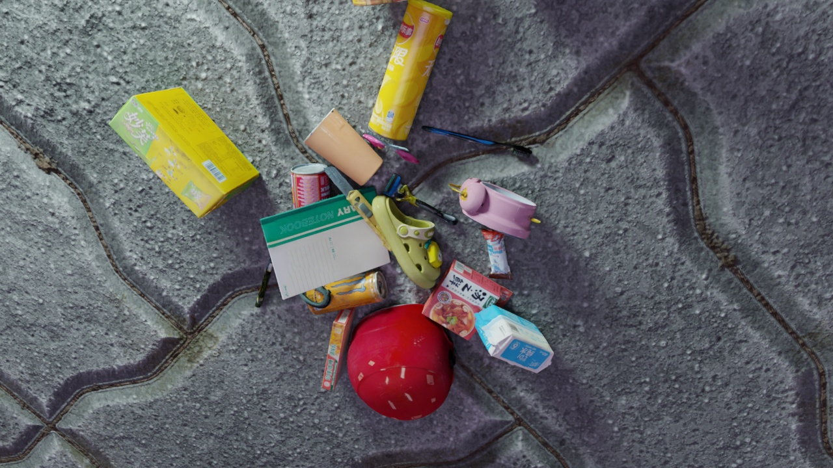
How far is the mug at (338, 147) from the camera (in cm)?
101.3
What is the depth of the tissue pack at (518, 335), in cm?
105.9
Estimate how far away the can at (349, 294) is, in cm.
112.4
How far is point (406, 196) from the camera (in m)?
1.041
